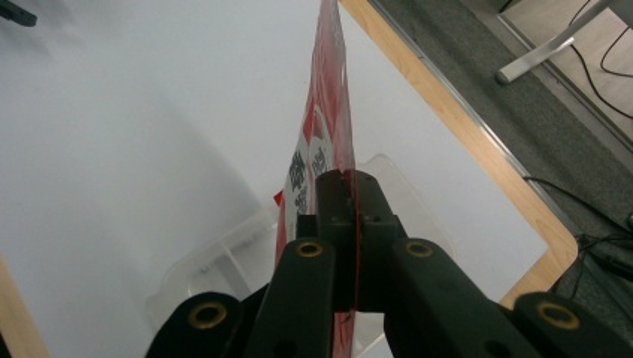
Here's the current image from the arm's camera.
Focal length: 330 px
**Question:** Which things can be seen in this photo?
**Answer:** A black gripper, a red and white packet, a clear plastic container, a table with a white top, some cables and a metal furniture leg on the floor.

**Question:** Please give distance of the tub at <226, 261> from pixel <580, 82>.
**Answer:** about 1.753 metres

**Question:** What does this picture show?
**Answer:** A black robotic gripper is holding a shiny packet upright above a see-through container on a table.

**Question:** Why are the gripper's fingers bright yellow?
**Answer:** They aren't yellow; they're black.

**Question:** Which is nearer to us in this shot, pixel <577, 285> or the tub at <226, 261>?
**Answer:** the tub at <226, 261>

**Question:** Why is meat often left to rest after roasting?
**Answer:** Resting lets the juices settle back through the meat, so fewer run out when it's cut.

